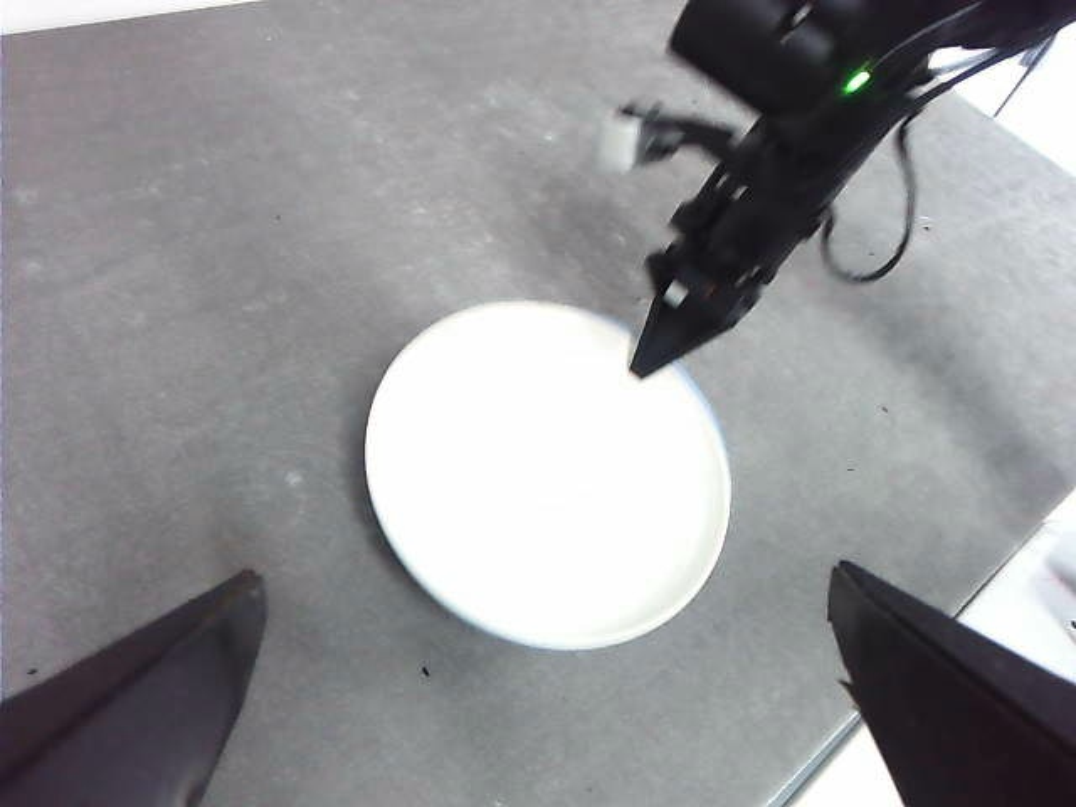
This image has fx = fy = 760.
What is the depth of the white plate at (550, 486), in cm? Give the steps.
Actual size ≈ 21.0 cm
Edge pixels: (367, 475), (728, 475)
Size in the image = 728 - 367 = 361 px
Distance = focal length · actual size / size in the image = 760 · 21.0 / 361 = 44.2 cm
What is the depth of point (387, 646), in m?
0.398
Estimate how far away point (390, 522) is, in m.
0.403
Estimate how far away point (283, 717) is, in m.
0.369
